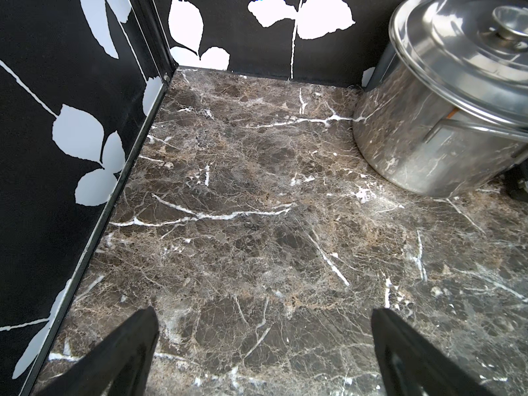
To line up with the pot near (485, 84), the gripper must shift right.
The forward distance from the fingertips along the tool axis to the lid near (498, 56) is 0.217m.
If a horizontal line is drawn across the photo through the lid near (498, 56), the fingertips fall below it.
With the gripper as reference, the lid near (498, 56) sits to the right.
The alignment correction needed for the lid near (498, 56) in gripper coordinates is 0.259m right and 0.102m up.
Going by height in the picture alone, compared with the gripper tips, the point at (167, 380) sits lower.
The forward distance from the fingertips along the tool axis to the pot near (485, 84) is 0.198m.
